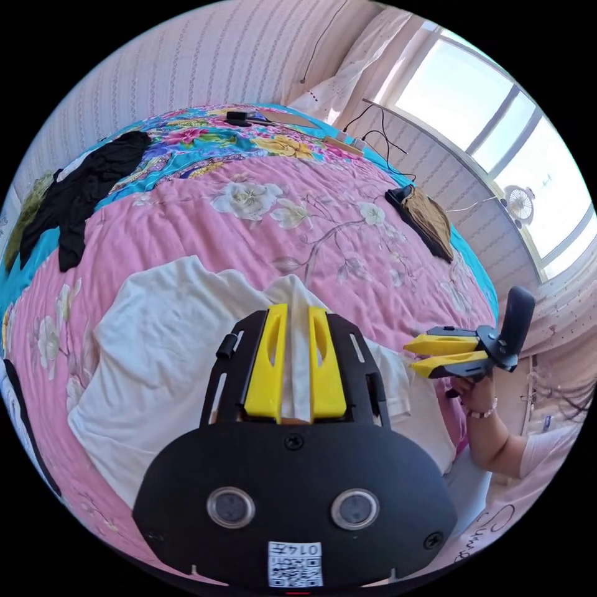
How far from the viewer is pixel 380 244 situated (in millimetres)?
319

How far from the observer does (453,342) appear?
0.178m

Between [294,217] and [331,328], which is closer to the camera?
[331,328]

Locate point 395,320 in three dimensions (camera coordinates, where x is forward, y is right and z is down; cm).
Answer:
(25.5, 15.1, 2.4)

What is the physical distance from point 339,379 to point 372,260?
269 millimetres

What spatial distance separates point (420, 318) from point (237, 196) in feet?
1.262

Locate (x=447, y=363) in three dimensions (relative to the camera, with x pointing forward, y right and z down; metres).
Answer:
(0.163, 0.180, 0.072)

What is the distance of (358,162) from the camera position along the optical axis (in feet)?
1.762

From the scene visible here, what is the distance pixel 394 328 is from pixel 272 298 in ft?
0.621

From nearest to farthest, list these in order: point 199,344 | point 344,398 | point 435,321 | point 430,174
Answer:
point 344,398 < point 199,344 < point 435,321 < point 430,174

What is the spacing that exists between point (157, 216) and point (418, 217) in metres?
0.623

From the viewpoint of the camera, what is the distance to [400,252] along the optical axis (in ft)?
1.098

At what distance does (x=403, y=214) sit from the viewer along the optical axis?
0.410 metres

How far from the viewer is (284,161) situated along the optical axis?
36.0 centimetres

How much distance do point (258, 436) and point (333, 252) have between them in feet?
0.848

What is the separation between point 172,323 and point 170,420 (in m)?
0.106

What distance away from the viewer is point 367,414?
58 mm

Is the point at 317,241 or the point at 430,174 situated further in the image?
the point at 430,174

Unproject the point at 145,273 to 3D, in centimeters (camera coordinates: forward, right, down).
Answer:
(15.1, -17.9, -3.7)

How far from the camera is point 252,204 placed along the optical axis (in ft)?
0.824

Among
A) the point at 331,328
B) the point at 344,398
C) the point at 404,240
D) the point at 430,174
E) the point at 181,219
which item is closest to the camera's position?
the point at 344,398

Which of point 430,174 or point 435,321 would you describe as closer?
point 435,321

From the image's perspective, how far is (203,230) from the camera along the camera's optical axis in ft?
0.686
